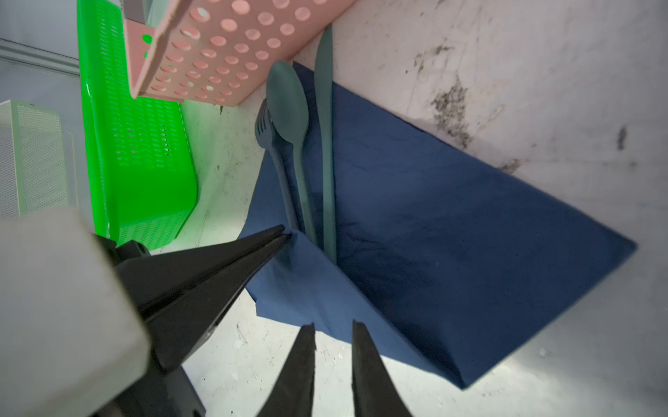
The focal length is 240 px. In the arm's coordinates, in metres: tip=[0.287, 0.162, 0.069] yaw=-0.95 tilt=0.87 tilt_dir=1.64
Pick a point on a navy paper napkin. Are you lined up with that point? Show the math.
Navy paper napkin: pixel (470, 235)
Where the gripper would land, going straight down: (393, 293)
Offset right in the picture ≈ 0.038 m
Offset up in the picture ≈ 0.036 m
Picture right, in the arm's axes = (cos(yaw), sin(yaw)) = (cos(-0.95), sin(-0.95)) = (0.582, -0.813)
Picture up, in the arm's axes = (-sin(yaw), cos(yaw)) = (0.813, 0.582)
Move = offset right × picture right + offset up × picture up = 0.038 × (0.582, -0.813) + 0.036 × (0.813, 0.582) = (0.051, -0.010) m
New position = tip + move = (0.287, 0.162) + (0.051, -0.010) = (0.338, 0.152) m
Length of the move = √(0.051² + (-0.010)²) = 0.052 m
Lined up (within 0.02 m)? 0.052 ≥ 0.02, so no
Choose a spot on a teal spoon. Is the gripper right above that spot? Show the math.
Teal spoon: pixel (289, 105)
Where the gripper would land, going straight down: (393, 293)
Offset right in the picture ≈ -0.071 m
Offset up in the picture ≈ 0.109 m
Picture right, in the arm's axes = (cos(yaw), sin(yaw)) = (cos(-0.95), sin(-0.95)) = (0.582, -0.813)
Picture up, in the arm's axes = (-sin(yaw), cos(yaw)) = (0.813, 0.582)
Move = offset right × picture right + offset up × picture up = -0.071 × (0.582, -0.813) + 0.109 × (0.813, 0.582) = (0.047, 0.121) m
New position = tip + move = (0.287, 0.162) + (0.047, 0.121) = (0.334, 0.283) m
Length of the move = √(0.047² + 0.121²) = 0.130 m
Lined up (within 0.02 m)? 0.130 ≥ 0.02, so no
